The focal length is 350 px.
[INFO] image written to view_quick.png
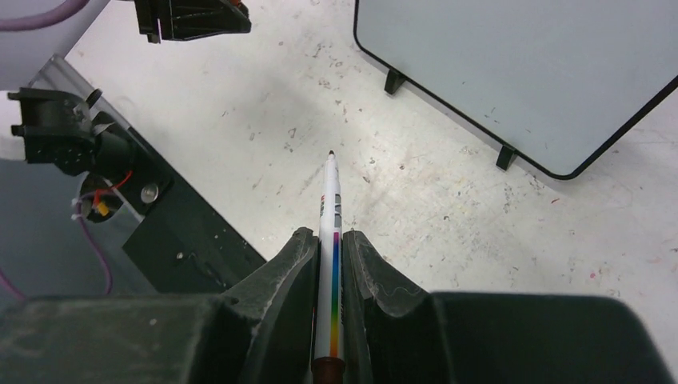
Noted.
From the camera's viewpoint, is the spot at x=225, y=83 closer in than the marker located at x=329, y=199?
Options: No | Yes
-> No
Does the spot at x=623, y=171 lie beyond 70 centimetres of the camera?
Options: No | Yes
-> No
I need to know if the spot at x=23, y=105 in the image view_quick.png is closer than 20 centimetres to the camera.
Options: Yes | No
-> No
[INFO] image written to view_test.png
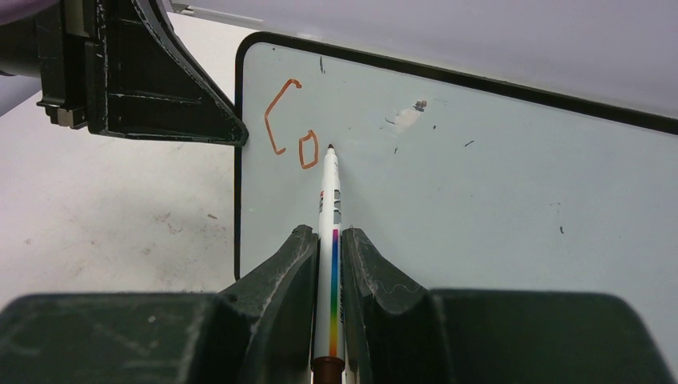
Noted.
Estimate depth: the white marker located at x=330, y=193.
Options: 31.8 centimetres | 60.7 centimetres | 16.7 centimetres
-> 16.7 centimetres
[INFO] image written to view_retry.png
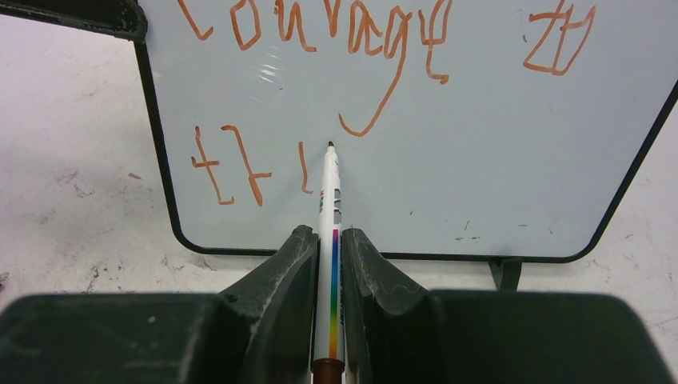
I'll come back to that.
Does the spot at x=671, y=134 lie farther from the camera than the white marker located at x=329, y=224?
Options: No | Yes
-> Yes
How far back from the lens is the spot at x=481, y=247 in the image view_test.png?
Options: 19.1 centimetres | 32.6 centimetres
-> 19.1 centimetres
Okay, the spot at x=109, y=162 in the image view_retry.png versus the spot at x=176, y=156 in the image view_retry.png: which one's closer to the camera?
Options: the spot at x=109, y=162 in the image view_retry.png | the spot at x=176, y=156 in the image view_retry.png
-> the spot at x=176, y=156 in the image view_retry.png
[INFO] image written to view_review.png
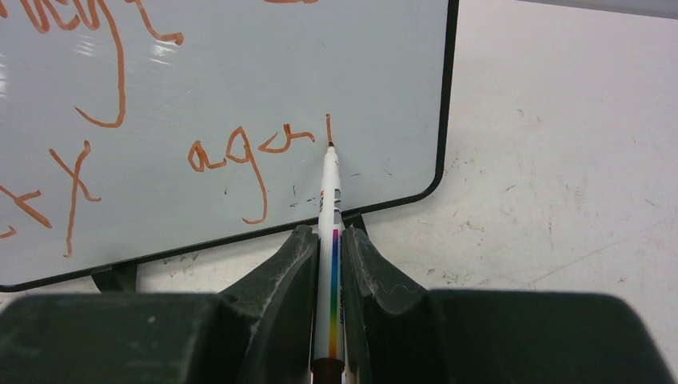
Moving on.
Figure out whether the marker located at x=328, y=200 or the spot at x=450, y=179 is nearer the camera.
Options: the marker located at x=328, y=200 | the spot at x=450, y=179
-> the marker located at x=328, y=200
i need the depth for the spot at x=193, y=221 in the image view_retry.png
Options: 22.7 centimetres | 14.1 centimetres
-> 22.7 centimetres
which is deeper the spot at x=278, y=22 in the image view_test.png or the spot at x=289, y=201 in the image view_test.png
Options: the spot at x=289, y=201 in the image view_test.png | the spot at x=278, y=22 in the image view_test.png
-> the spot at x=278, y=22 in the image view_test.png
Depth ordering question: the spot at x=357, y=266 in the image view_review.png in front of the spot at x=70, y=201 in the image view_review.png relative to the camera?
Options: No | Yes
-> Yes
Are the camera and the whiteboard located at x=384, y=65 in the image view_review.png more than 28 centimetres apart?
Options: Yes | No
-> No
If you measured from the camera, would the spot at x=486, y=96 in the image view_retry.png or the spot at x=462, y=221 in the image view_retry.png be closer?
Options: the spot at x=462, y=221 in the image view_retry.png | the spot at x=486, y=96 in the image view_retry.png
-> the spot at x=486, y=96 in the image view_retry.png
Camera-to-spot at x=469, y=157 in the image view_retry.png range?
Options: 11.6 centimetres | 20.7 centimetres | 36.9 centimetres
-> 20.7 centimetres
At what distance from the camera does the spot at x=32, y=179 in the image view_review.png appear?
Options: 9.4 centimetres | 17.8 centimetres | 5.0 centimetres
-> 17.8 centimetres
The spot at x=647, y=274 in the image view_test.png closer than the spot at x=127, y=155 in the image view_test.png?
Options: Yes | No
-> Yes
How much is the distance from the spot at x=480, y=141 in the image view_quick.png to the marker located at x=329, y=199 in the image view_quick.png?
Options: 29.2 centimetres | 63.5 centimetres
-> 29.2 centimetres
